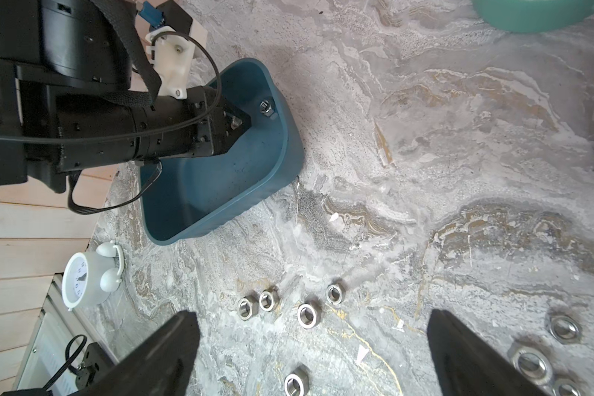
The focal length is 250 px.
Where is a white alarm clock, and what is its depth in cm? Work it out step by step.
Position in the image: (92, 274)
Edge pixels: (62, 286), (124, 265)
Size in the image = √((124 − 62)² + (286 − 265)²) = 65 px
Physical size ≈ 11.3 cm
Distance = focal length × physical size ÷ size in the image = 250 × 11.3 ÷ 65 = 43.5 cm
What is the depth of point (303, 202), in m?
0.321
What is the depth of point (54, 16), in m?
0.149
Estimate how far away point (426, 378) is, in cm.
23.2
